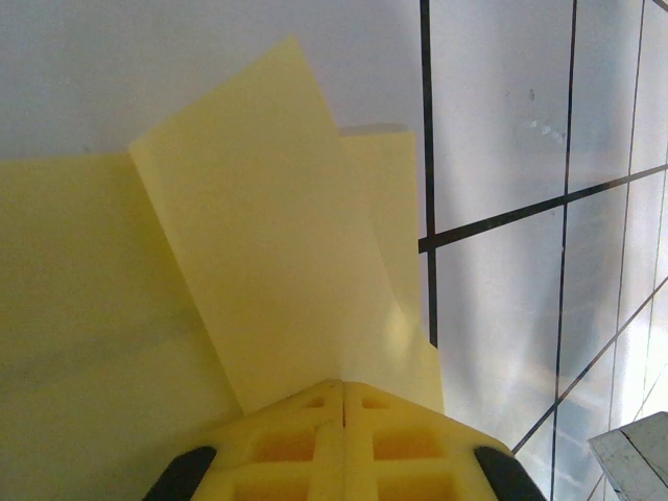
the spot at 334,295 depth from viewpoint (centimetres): 9
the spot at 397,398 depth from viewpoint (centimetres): 8
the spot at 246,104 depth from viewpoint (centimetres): 7
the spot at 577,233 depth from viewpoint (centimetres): 19
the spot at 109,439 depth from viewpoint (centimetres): 6
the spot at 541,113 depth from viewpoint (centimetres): 15
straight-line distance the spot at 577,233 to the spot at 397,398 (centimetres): 16
